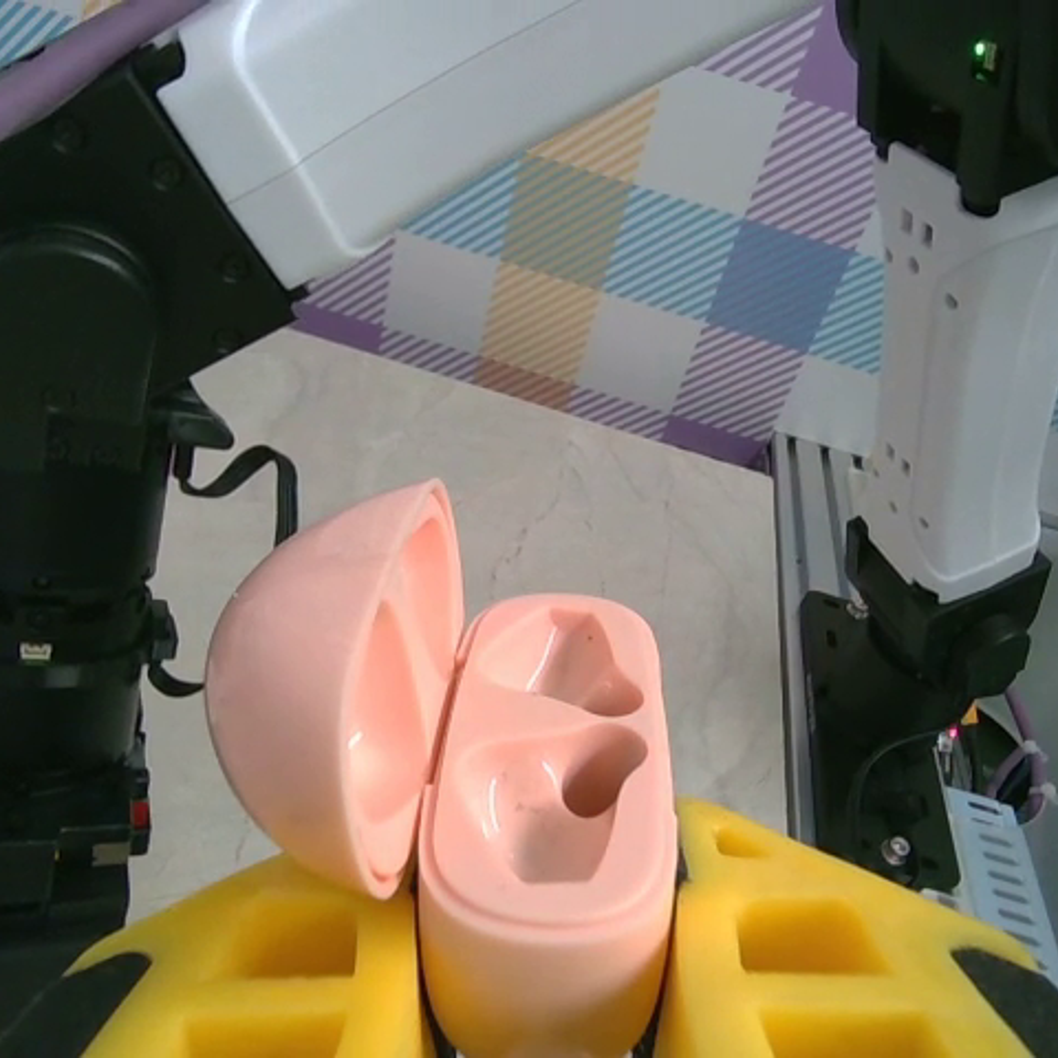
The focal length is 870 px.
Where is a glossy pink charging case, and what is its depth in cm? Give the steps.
Location: (549, 827)
Edges: (289, 542), (661, 959)
Span in the image = sqrt((661 - 289)^2 + (959 - 542)^2) = 559 px
Real span: about 4.3 cm
Depth = focal length * real span / span in the image = 870 * 4.3 / 559 = 6.7 cm
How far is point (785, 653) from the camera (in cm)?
53.2
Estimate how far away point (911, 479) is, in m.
0.349
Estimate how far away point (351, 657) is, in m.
0.061
